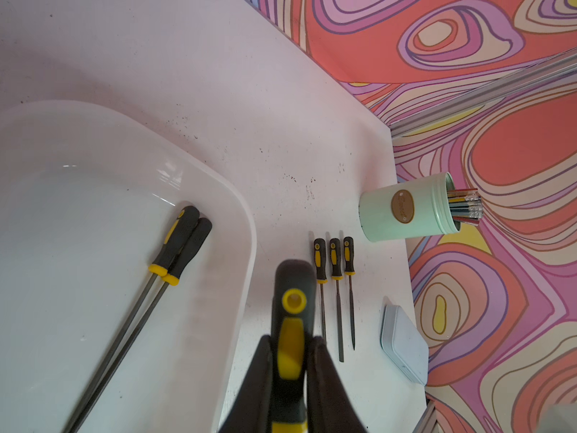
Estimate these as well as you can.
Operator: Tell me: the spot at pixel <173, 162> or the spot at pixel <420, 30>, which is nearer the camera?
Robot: The spot at pixel <173, 162>.
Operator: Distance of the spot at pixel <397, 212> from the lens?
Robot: Approx. 44.5 cm.
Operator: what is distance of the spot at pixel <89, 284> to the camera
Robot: Approx. 17.6 cm.
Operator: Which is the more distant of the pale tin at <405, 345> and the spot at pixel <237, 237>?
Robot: The pale tin at <405, 345>.
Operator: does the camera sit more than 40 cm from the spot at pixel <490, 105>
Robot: Yes.
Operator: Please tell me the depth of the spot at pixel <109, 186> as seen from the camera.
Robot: Approx. 19.2 cm.
